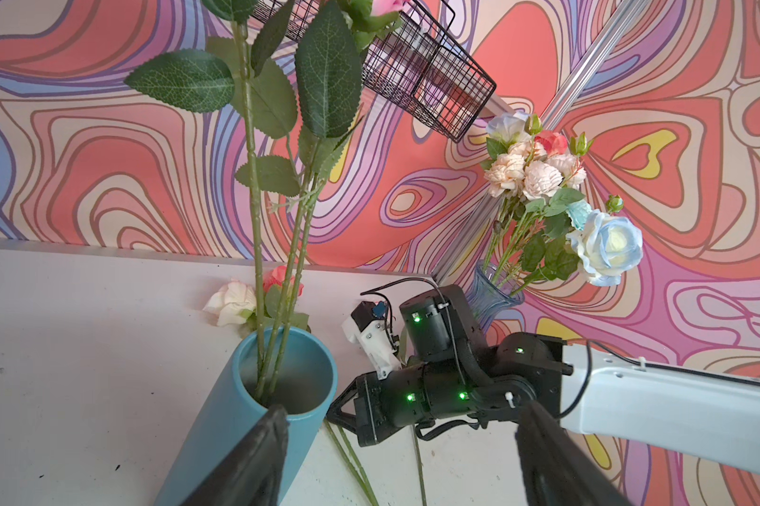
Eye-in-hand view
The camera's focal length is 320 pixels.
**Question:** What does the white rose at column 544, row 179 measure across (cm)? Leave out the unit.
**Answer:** 6

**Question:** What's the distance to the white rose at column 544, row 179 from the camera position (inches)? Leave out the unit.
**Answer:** 20

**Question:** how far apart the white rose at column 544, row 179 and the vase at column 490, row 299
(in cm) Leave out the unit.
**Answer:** 20

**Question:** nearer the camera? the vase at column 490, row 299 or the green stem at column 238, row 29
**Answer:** green stem

